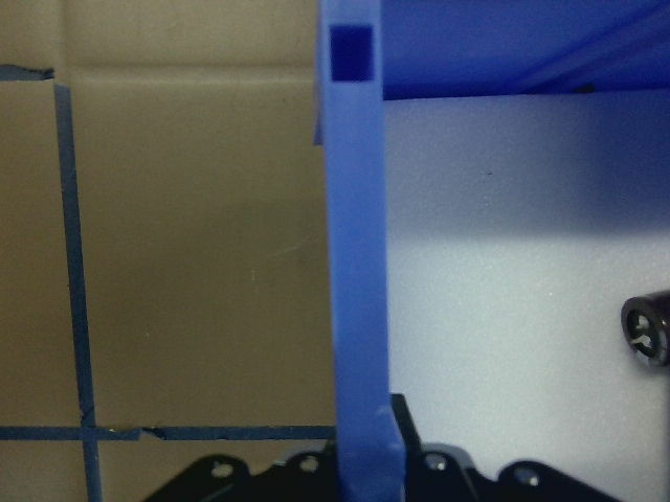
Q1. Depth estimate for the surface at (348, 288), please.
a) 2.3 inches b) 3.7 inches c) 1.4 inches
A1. b

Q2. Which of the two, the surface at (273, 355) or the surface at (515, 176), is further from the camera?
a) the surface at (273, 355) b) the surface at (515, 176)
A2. a

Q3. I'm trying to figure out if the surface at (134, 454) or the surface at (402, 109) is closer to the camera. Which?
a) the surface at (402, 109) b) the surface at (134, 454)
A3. a

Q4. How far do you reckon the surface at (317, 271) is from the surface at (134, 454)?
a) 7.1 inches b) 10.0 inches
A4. a

